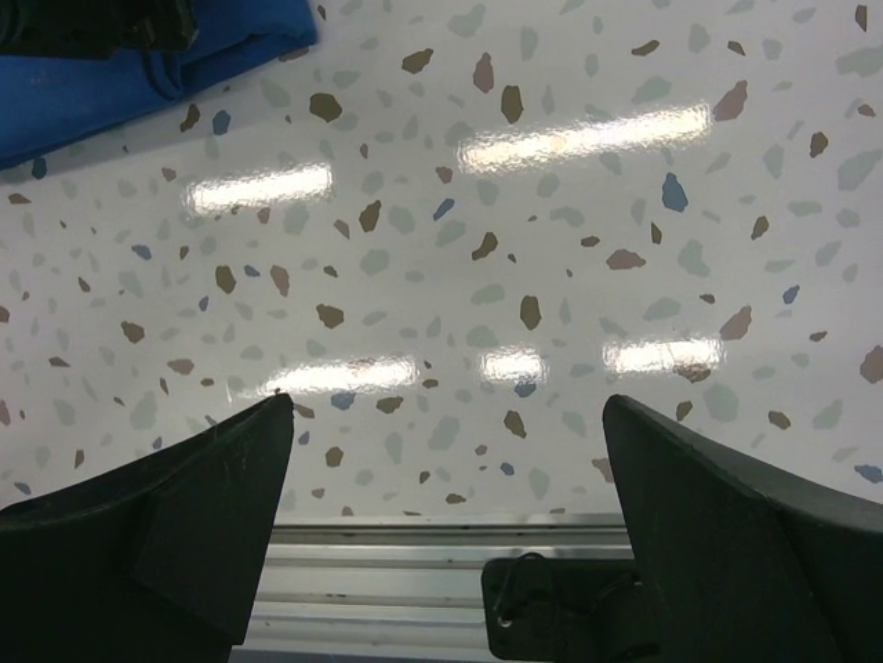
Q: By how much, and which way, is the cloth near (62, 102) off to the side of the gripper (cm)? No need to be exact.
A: Something like 22 centimeters to the left.
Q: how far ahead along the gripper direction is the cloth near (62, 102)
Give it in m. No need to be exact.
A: 0.21 meters.
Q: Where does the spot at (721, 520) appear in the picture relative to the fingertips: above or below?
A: In the picture, the spot at (721, 520) is below the fingertips.
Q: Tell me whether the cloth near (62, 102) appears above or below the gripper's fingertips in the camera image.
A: The cloth near (62, 102) appears above the gripper's fingertips in the camera image.
